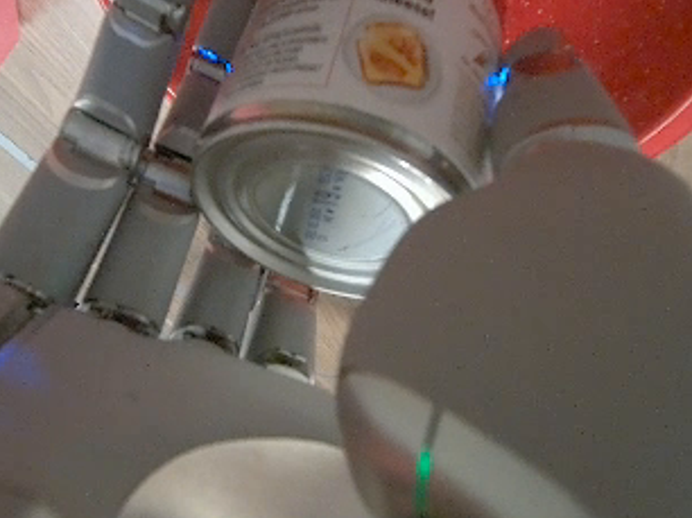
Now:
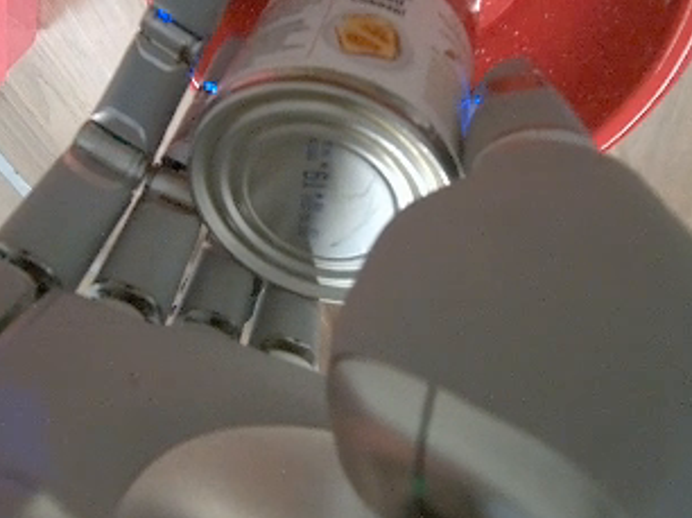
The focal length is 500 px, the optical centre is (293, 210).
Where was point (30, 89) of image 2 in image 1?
[28, 83]
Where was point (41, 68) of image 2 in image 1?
[35, 62]
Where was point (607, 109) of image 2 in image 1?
[644, 119]
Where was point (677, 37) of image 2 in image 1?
out of view
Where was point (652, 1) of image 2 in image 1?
out of view
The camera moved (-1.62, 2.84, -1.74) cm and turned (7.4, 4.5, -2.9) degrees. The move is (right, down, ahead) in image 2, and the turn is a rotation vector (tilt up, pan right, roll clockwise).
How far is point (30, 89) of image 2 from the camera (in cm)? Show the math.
Match in image 1: (28, 83)
Lens distortion: small, but non-square pixels can throw off triangulation
Depth ≈ 31.1 cm
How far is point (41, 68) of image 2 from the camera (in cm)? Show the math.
Match in image 1: (35, 62)
Lens distortion: small, but non-square pixels can throw off triangulation
Depth ≈ 29.3 cm
